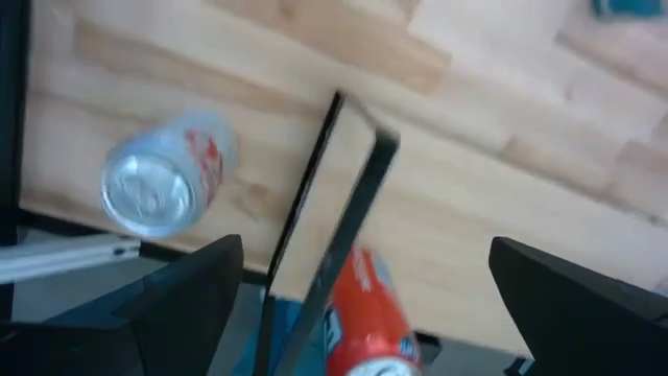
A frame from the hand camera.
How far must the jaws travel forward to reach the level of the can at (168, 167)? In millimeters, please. 89 mm
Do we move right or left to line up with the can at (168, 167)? left
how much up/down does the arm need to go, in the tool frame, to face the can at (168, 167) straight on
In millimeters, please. up 2 mm
